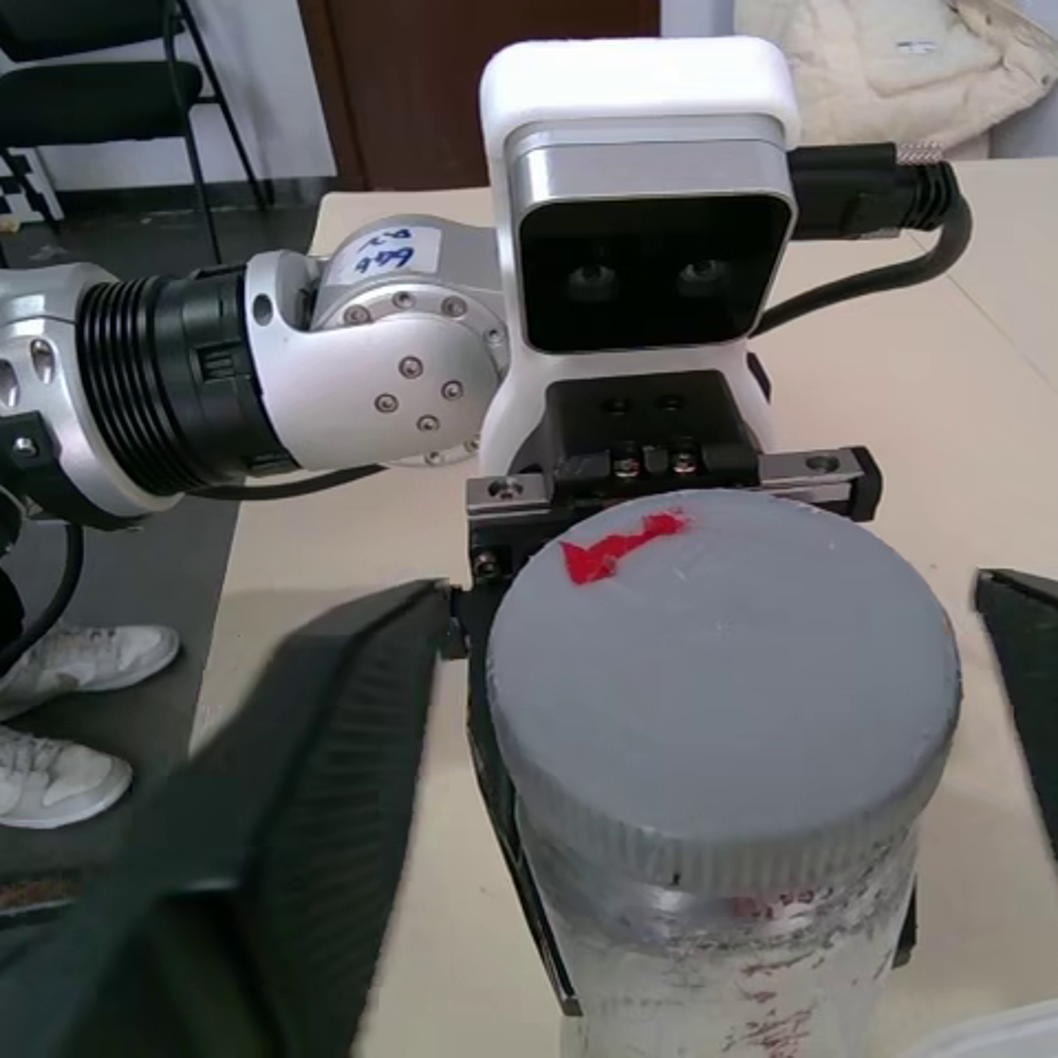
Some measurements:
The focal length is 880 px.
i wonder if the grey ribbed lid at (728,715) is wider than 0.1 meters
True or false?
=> false
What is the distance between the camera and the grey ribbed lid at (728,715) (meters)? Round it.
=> 0.08 meters
